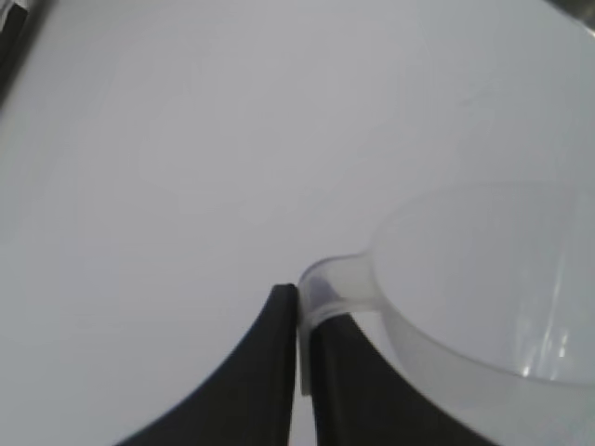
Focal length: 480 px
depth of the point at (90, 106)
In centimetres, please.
41.5
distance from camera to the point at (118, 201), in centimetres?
39.0
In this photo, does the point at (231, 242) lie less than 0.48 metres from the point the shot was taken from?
Yes
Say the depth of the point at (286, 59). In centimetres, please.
37.2
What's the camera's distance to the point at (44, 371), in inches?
15.0
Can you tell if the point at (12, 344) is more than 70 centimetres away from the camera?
No
